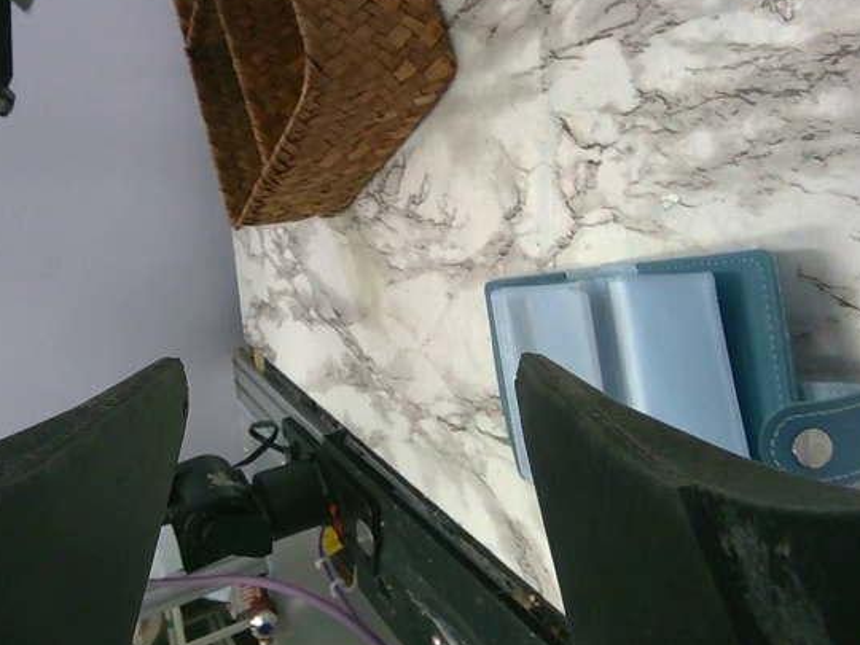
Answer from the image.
Would a person carrying the brown woven basket at 319,51 over to the card holder at 808,429 have to move it toward the right or the left side of the photo? Answer: Right
With the brown woven basket at 319,51 as the reference, is the card holder at 808,429 down or up on screen? Answer: Down
Does forward motion of 8 centimeters put the gripper's fingertips on the far side of the point level with the brown woven basket at 319,51? Yes or no? Answer: No
Camera-relative depth: does the brown woven basket at 319,51 move closer or farther to get to the card holder at 808,429? Answer: Closer
